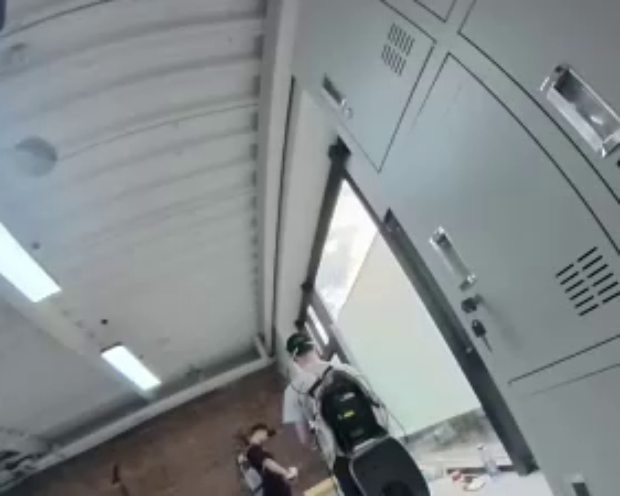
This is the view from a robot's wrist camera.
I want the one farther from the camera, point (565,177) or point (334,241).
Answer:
Point (334,241).
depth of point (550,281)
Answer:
1.1 ft.
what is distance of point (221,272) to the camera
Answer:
9.7 ft.
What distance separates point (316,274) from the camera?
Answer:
9.6 ft.
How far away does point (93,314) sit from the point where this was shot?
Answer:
8.1 ft.
